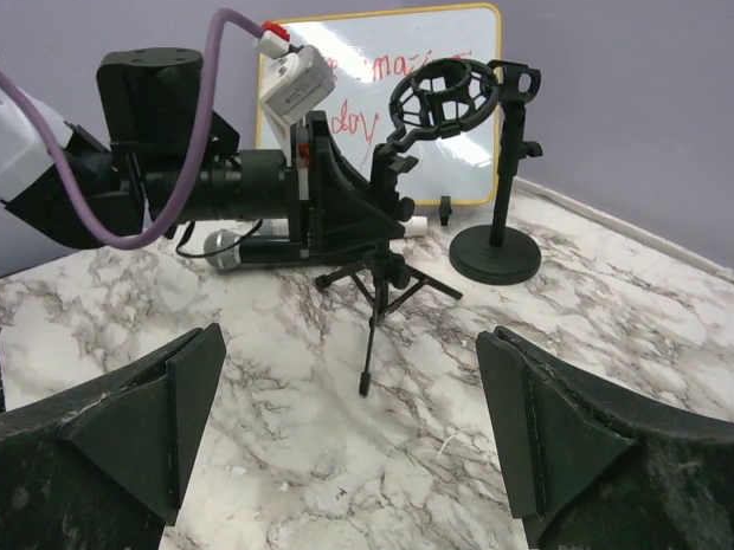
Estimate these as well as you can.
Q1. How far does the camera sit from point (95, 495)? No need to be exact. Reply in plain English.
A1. Point (95, 495) has a depth from the camera of 8 cm.

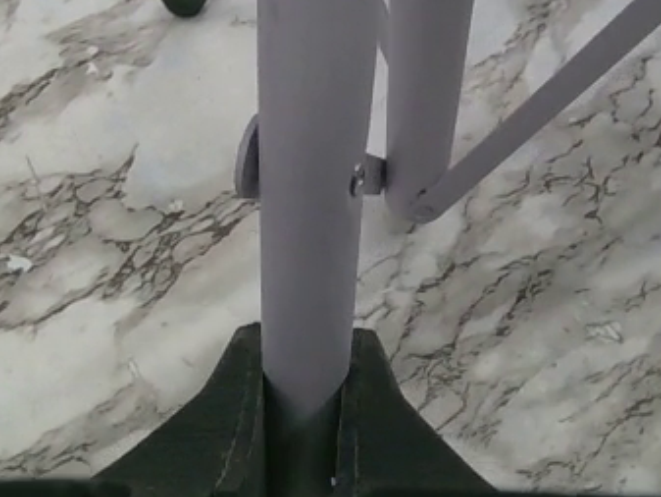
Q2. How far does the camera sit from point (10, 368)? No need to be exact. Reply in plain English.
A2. Point (10, 368) has a depth from the camera of 24 cm.

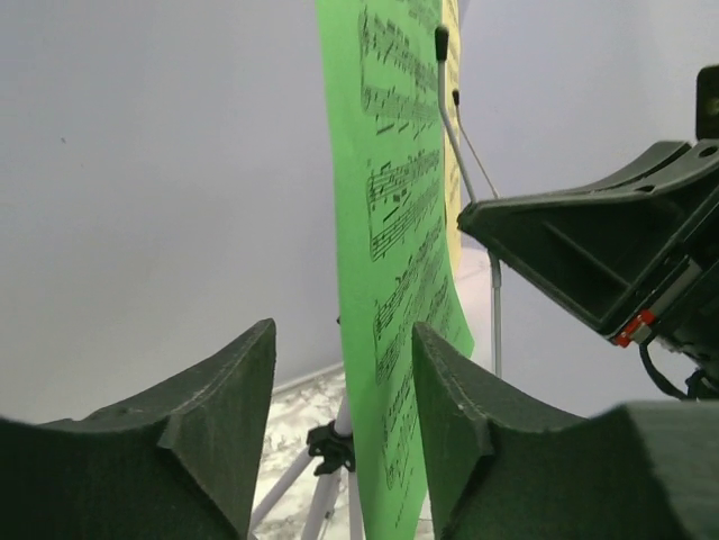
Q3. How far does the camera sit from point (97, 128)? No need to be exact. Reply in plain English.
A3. Point (97, 128) has a depth from the camera of 49 cm.

